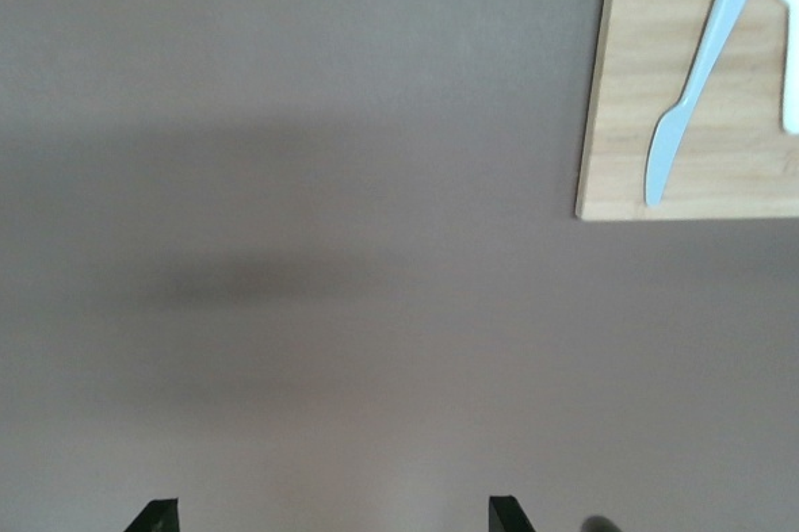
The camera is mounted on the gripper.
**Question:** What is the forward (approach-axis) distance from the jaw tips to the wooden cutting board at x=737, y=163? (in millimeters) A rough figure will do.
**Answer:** 274 mm

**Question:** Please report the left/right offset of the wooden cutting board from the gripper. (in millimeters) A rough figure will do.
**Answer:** 313 mm to the right

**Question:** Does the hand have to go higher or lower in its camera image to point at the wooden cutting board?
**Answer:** Up

